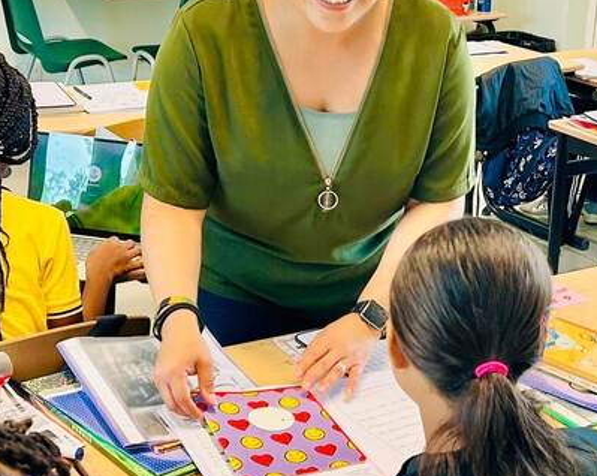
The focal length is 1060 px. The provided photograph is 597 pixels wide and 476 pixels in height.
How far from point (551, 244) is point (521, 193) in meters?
0.28

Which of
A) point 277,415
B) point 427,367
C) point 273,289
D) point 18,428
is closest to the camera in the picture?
point 18,428

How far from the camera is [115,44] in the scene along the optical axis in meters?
5.90

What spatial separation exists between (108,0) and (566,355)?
175 inches

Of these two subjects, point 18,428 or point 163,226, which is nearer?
point 18,428

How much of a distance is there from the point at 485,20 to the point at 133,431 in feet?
16.6

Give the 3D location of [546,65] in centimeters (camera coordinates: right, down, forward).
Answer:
(89, -62, 391)

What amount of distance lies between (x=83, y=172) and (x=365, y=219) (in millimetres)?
1298

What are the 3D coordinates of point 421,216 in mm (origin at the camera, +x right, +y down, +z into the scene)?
(201, -36, 1775)

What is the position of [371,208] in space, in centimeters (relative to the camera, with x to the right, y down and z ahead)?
(12, -5, 177)

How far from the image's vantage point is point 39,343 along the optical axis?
66.2 inches

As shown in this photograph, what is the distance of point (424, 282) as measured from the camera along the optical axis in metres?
1.17

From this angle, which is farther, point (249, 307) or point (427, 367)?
point (249, 307)

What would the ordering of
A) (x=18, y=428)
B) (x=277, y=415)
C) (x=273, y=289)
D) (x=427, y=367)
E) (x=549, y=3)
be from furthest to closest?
(x=549, y=3)
(x=273, y=289)
(x=277, y=415)
(x=427, y=367)
(x=18, y=428)

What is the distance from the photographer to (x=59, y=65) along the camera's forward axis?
16.5 ft

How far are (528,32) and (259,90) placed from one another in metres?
5.45

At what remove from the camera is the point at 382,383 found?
66.7 inches

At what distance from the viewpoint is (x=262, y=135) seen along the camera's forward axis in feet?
5.53

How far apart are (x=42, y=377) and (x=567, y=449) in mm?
892

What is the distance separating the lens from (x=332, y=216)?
1.76m

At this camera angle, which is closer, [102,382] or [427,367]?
[427,367]

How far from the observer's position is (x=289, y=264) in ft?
5.98

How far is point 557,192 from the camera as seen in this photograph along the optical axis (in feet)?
12.7
